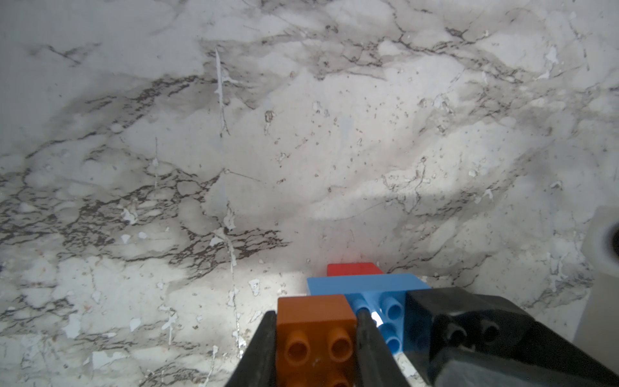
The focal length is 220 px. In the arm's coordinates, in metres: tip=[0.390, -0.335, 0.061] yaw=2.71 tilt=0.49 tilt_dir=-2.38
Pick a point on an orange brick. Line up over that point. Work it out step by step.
Orange brick: pixel (317, 320)
Where the gripper would land: (312, 320)
Gap right in the image ≈ -0.002 m
Gap up in the image ≈ 0.009 m
Image right, in the arm's axes = (cos(yaw), sin(yaw)) = (cos(2.71), sin(2.71)) = (-0.908, 0.418)
Image up, in the arm's axes = (-sin(yaw), cos(yaw)) = (-0.418, -0.908)
Move = gap right × image right + gap up × image up = -0.002 × (-0.908, 0.418) + 0.009 × (-0.418, -0.908) = (-0.002, -0.009) m
New position = tip + move = (0.390, -0.335) + (-0.002, -0.009) = (0.388, -0.344) m
Length of the move = √((-0.002)² + (-0.009)²) = 0.009 m
Lined up already (within 0.02 m)? 0.009 < 0.02, so yes
